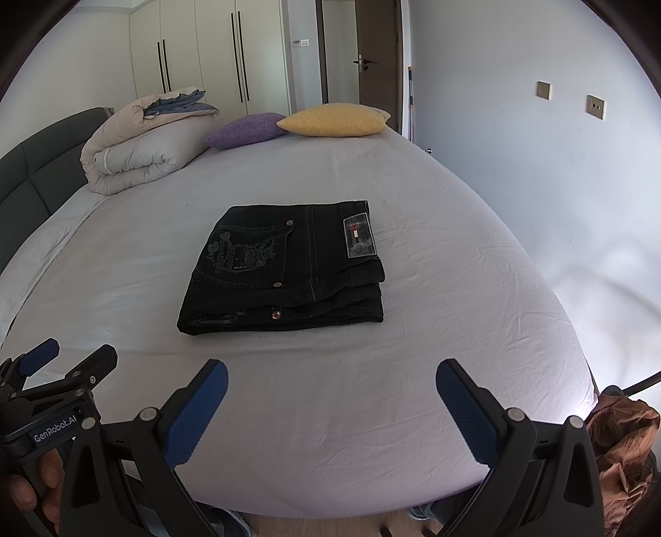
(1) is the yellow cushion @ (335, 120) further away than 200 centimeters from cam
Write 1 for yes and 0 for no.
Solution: 0
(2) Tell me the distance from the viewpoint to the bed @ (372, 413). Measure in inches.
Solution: About 8.2 inches.
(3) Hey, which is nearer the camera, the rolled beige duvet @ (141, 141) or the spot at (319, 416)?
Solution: The spot at (319, 416).
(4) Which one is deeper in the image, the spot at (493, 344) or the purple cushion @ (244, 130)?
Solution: The purple cushion @ (244, 130).
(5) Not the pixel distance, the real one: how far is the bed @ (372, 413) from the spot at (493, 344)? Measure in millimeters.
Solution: About 157 millimeters.
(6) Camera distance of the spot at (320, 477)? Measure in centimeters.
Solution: About 16.7 centimeters.
